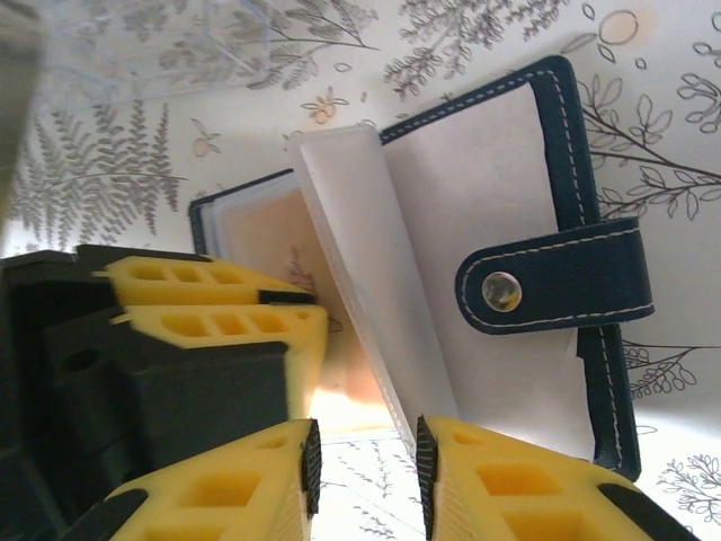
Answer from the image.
Q: If you covered the half of the photo that doesn't show the metal snap, which half would stay visible, left or right?
A: Right.
Q: Swinging the camera left or right would put the metal snap closer to the centre of view. Which is it?
A: Right.
